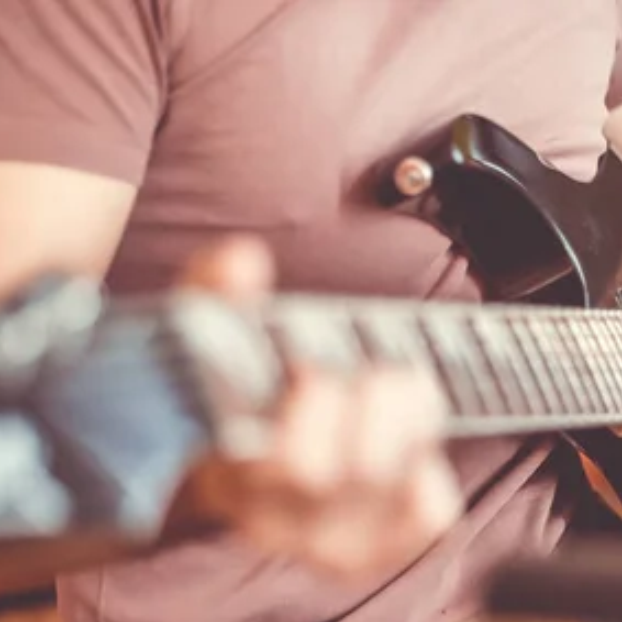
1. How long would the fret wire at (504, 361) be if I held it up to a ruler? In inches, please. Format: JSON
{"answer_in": 1.9}
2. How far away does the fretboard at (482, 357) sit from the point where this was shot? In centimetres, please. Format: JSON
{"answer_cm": 86.1}
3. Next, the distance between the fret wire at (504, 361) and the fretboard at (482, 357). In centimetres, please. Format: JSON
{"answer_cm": 2.1}
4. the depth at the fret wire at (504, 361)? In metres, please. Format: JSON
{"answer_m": 0.881}
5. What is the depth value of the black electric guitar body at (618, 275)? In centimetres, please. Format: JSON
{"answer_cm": 109.4}
